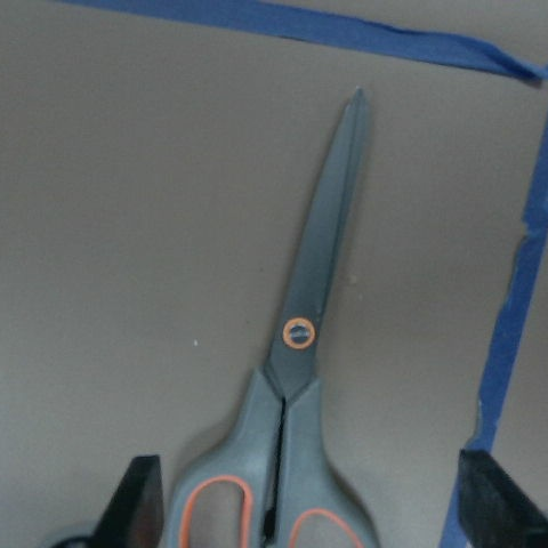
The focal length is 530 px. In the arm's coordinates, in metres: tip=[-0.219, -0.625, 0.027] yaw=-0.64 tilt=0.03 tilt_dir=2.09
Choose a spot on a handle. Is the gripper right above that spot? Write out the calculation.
Handle: pixel (243, 461)
Going straight down, the gripper lands at: (304, 438)
Gap right in the image ≈ -0.021 m
Gap up in the image ≈ -0.008 m
Image right, in the arm's axes = (cos(yaw), sin(yaw)) = (cos(-0.64), sin(-0.64)) = (0.802, -0.597)
Image up, in the arm's axes = (-sin(yaw), cos(yaw)) = (0.597, 0.802)
Move = gap right × image right + gap up × image up = -0.021 × (0.802, -0.597) + (-0.008) × (0.597, 0.802) = (-0.022, 0.006) m
New position = tip + move = (-0.219, -0.625) + (-0.022, 0.006) = (-0.241, -0.619) m
Length of the move = √((-0.022)² + 0.006²) = 0.023 m
Lined up (within 0.02 m)? 0.023 ≥ 0.02, so no
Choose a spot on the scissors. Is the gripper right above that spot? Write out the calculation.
Scissors: pixel (271, 456)
Going straight down, the gripper lands at: (304, 438)
Gap right in the image ≈ -0.012 m
Gap up in the image ≈ -0.008 m
Image right, in the arm's axes = (cos(yaw), sin(yaw)) = (cos(-0.64), sin(-0.64)) = (0.802, -0.597)
Image up, in the arm's axes = (-sin(yaw), cos(yaw)) = (0.597, 0.802)
Move = gap right × image right + gap up × image up = -0.012 × (0.802, -0.597) + (-0.008) × (0.597, 0.802) = (-0.014, 0.001) m
New position = tip + move = (-0.219, -0.625) + (-0.014, 0.001) = (-0.233, -0.624) m
Length of the move = √((-0.014)² + 0.001²) = 0.014 m
Lined up (within 0.02 m)? 0.014 < 0.02, so yes
